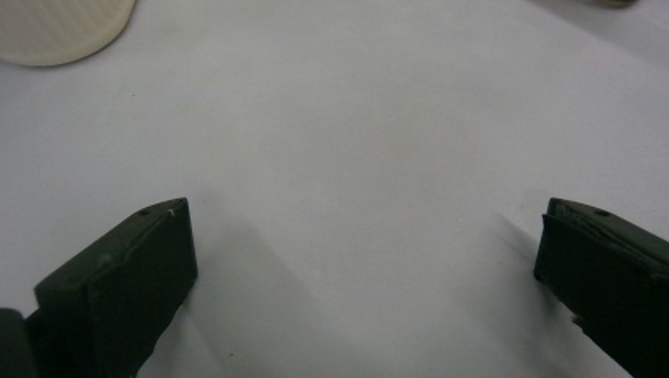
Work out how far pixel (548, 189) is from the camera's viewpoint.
about 107 mm
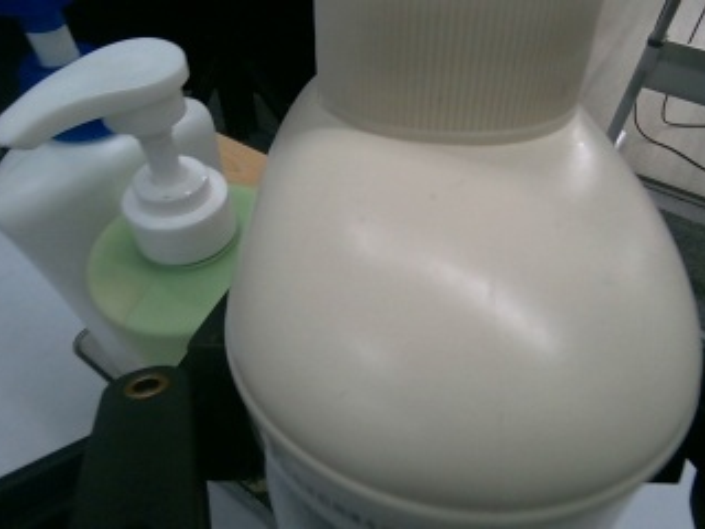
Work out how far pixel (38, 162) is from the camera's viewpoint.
about 191 mm
